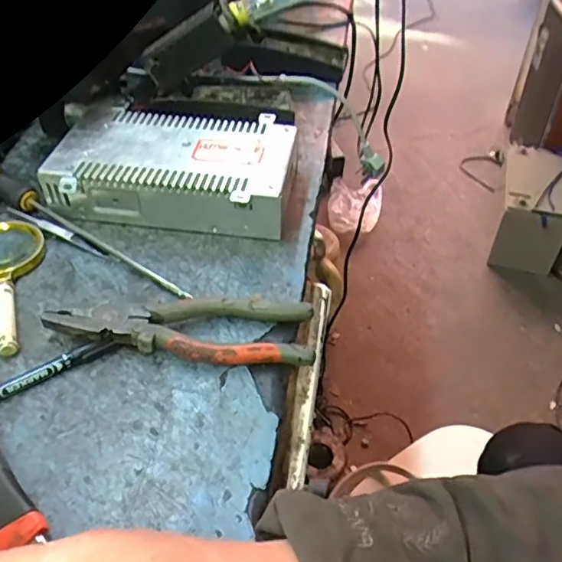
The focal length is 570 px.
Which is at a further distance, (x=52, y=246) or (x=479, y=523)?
(x=52, y=246)

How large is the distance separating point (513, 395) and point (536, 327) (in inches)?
10.77

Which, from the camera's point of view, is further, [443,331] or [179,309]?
[443,331]

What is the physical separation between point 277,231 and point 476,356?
1085 millimetres

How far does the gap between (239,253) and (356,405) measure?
0.939 meters

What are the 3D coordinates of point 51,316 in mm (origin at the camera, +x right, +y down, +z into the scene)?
(-166, 26, 417)

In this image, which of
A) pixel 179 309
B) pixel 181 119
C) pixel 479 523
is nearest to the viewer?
pixel 479 523

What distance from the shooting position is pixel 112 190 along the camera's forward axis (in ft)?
1.651

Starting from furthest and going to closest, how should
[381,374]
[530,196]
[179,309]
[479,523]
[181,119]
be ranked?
1. [530,196]
2. [381,374]
3. [181,119]
4. [179,309]
5. [479,523]

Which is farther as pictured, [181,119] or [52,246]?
[181,119]

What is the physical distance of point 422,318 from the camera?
1531mm

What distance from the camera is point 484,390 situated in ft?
4.524

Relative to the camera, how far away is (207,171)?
50.4 centimetres

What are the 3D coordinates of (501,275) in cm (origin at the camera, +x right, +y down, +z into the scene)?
(64.3, -1.7, 167.4)

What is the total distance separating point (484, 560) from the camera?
0.280m

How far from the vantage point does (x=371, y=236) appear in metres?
1.773

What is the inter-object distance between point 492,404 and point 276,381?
109.6cm

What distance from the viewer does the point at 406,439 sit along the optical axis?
1.260 metres

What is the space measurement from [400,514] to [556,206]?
1508 millimetres

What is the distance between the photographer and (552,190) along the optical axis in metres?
1.600

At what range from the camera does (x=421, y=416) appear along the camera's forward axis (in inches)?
51.87

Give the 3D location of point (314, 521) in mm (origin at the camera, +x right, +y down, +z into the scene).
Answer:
(16, 116, 277)

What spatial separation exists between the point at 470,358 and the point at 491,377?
71 millimetres
